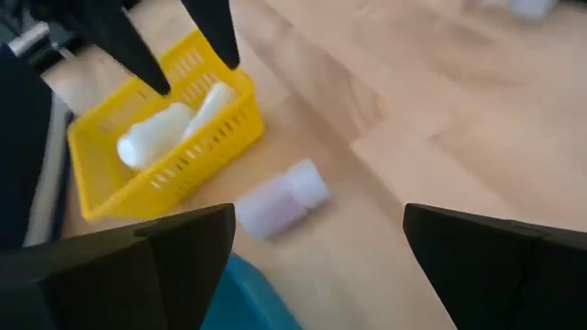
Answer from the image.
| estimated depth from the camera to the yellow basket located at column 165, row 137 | 237 mm. |
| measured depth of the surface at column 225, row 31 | 184 mm. |
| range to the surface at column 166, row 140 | 238 mm. |
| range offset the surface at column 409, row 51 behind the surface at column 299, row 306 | 58 mm. |
